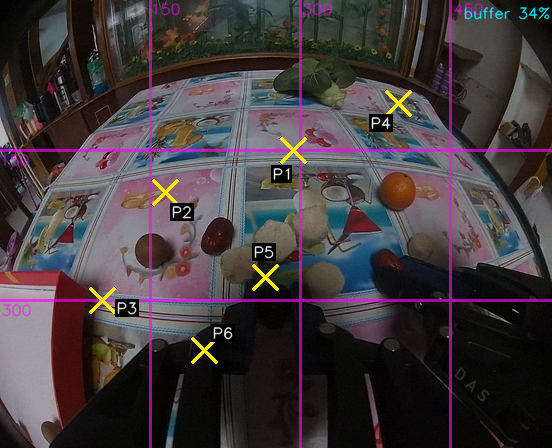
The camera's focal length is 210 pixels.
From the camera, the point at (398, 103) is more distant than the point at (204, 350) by 0.286 metres.
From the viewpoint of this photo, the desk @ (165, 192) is 0.177 metres away.
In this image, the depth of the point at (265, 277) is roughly 0.134 metres.
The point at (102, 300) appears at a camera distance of 0.115 metres.
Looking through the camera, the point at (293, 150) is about 0.215 metres away.
